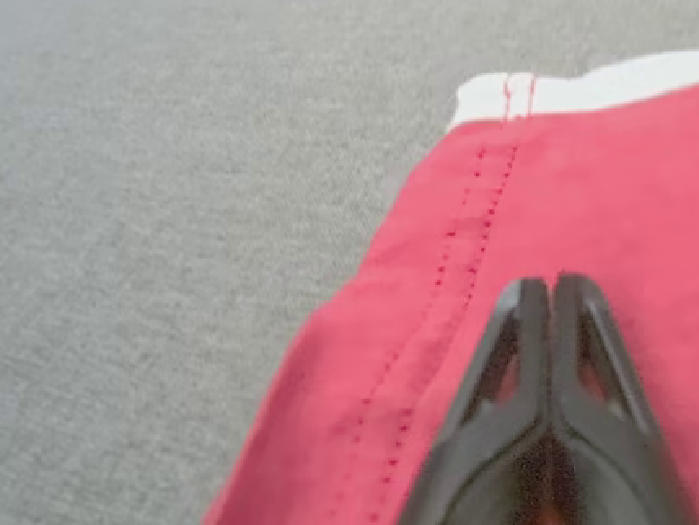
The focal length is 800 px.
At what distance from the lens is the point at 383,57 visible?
234 mm

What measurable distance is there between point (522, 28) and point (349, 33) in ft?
0.186

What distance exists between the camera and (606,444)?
0.250 feet

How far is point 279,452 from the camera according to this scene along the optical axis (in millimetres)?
105

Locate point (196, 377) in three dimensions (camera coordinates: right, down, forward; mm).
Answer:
(-27, 21, 160)

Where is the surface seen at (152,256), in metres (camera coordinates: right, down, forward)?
(-0.042, -0.001, 0.193)

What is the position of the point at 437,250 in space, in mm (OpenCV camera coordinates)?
(13, -2, 122)

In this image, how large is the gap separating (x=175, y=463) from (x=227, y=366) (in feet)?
0.066

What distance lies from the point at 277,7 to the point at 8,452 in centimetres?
17.9

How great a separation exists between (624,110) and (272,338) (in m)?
0.078

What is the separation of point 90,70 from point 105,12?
0.054 metres

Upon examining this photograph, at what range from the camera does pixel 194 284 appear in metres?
0.180

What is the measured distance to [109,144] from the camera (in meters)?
0.240

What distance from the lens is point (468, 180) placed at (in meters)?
0.129

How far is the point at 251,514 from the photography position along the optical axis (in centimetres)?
10.1

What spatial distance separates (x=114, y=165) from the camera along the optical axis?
230 millimetres

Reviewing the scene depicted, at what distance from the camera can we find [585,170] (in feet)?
0.396
